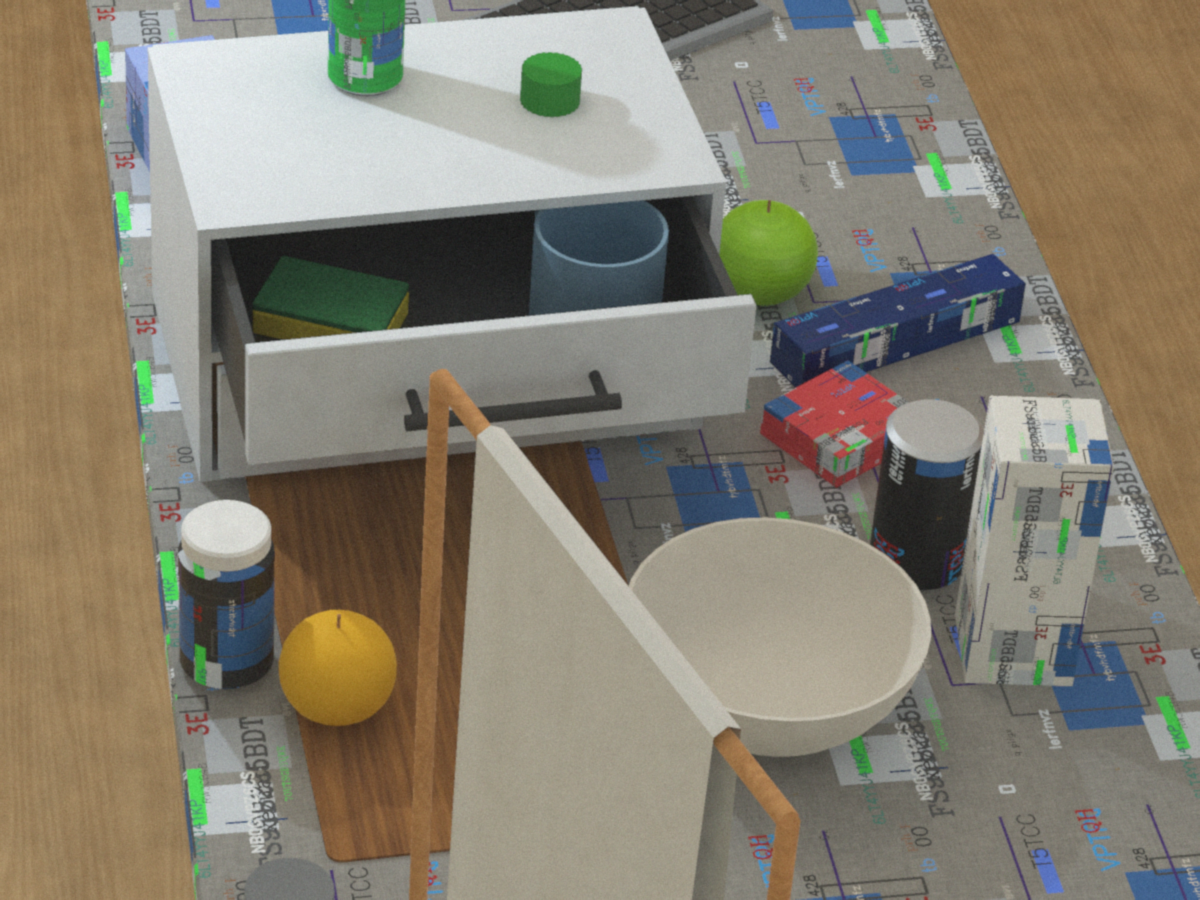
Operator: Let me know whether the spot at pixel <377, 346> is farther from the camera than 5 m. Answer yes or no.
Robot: no
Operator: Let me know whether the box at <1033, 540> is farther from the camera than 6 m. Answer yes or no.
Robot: no
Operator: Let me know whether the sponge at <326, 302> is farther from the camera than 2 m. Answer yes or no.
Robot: yes
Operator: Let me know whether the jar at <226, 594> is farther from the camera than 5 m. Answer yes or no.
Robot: no
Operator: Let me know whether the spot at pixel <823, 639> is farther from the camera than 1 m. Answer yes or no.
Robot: yes
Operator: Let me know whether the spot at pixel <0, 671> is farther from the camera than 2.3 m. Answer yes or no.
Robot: yes
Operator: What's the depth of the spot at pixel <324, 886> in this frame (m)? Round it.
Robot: 2.2
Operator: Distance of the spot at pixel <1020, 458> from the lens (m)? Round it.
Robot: 2.3
